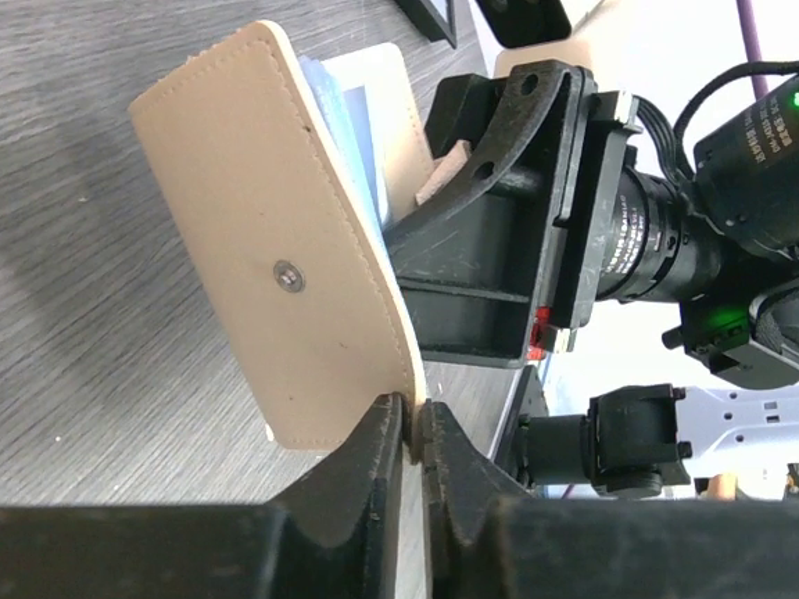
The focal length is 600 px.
The gap between the jaw tips and the card holder at x=282, y=241 is about 5.0 cm.
